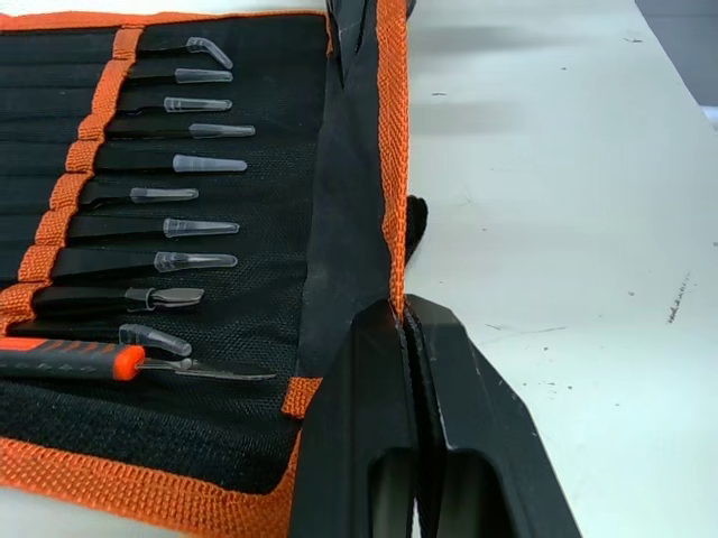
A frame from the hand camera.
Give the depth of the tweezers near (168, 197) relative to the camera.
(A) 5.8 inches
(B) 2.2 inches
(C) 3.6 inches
A
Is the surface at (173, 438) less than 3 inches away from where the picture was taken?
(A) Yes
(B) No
B
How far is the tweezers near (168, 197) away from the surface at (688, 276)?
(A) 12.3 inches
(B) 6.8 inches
B
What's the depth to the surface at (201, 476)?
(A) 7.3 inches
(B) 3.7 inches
B
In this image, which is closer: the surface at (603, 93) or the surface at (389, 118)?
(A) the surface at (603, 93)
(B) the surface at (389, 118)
B
